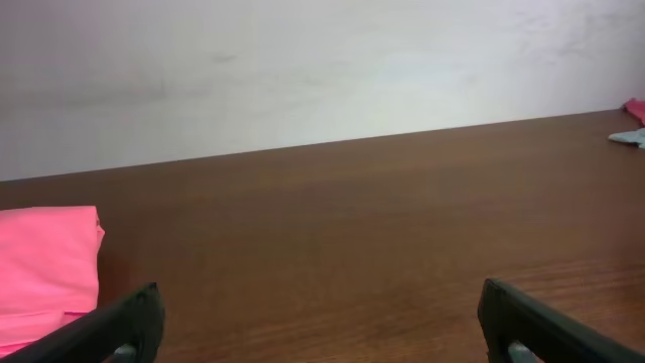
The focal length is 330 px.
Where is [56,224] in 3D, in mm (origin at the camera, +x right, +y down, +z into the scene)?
(-275, 44, 334)

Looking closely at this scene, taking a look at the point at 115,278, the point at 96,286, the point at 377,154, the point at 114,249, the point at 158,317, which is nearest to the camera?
the point at 158,317

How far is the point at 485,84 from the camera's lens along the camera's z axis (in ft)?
2.10

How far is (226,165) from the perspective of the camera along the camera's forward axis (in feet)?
1.87

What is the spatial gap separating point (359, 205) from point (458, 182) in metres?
0.16

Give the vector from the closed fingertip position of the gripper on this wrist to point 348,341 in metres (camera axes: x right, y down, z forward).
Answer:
(0.021, 0.098, 0.175)

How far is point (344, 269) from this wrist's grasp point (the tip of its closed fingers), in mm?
254

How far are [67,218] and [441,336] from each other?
387 mm

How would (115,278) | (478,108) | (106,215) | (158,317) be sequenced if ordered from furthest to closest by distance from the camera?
(478,108)
(106,215)
(115,278)
(158,317)

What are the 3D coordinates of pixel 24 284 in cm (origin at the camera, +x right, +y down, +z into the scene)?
(-25.0, 8.6, 27.2)

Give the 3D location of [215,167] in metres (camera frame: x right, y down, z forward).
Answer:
(-0.188, -0.025, 0.567)

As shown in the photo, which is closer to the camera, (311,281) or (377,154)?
(311,281)

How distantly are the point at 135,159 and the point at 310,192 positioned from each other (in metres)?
0.34

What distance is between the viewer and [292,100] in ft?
1.93

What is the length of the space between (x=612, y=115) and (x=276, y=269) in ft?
2.56

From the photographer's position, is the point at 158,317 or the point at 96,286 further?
the point at 96,286

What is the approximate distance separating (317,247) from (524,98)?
570 millimetres

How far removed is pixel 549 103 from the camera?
0.69m

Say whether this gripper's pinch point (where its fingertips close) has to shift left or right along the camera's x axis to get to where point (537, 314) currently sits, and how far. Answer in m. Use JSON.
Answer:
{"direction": "right", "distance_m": 0.048}

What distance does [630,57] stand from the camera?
2.187ft

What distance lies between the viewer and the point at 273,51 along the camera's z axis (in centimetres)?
54.5

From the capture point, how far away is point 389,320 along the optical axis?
0.28 m

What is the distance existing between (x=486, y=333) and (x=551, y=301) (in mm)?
264

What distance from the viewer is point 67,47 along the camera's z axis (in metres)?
0.49

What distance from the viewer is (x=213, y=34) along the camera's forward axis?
0.52 m

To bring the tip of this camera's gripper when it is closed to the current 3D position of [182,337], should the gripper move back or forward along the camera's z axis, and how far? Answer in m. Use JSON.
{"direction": "forward", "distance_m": 0.185}

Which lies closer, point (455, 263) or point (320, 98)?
point (455, 263)
